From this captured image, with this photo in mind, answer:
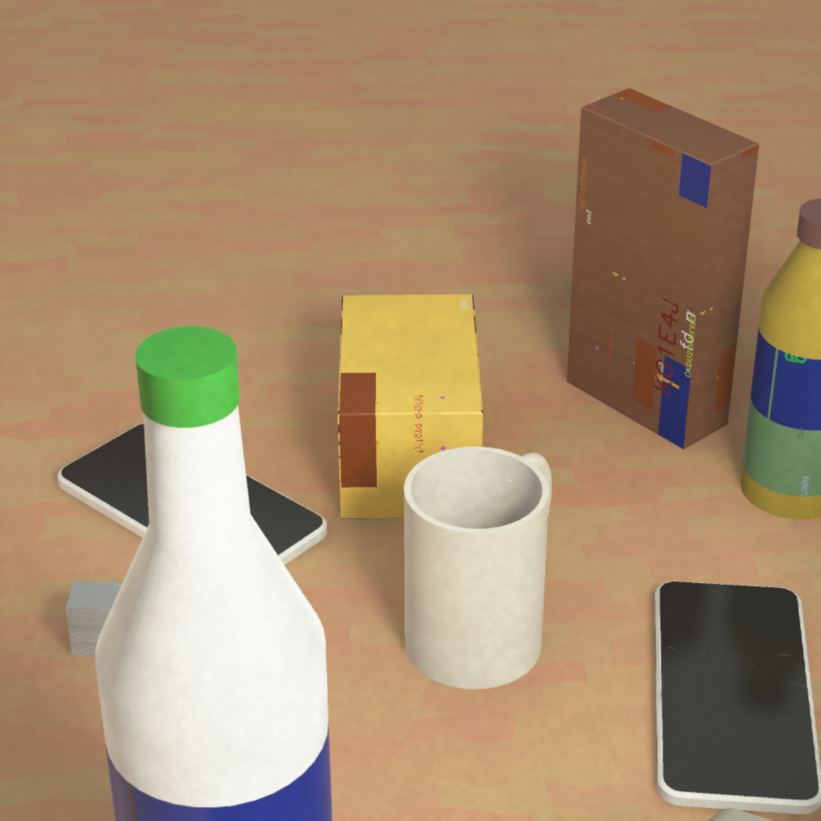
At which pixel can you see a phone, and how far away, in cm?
(734, 699), 85.3 cm

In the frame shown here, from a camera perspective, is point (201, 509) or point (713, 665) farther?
point (713, 665)

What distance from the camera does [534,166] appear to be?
4.320ft

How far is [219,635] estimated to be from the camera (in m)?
0.58

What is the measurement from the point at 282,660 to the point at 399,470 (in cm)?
37.3

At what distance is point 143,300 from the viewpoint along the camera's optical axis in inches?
45.87

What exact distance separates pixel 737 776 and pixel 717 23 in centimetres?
86.8

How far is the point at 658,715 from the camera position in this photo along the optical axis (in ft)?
2.78

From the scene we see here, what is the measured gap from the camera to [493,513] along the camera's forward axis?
2.920 feet

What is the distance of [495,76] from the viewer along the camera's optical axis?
1.44 meters

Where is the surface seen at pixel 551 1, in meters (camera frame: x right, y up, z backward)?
(0.119, 0.345, -1.570)

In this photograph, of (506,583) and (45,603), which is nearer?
(506,583)

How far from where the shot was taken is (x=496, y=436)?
1042mm

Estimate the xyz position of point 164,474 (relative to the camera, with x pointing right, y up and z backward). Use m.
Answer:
(-0.074, -0.019, -0.562)

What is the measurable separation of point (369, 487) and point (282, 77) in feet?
1.86

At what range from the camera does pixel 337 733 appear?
2.779ft

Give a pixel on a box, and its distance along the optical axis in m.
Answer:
(403, 392), 0.957 m

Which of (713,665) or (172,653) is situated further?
(713,665)

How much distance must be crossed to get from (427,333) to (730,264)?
0.17 metres
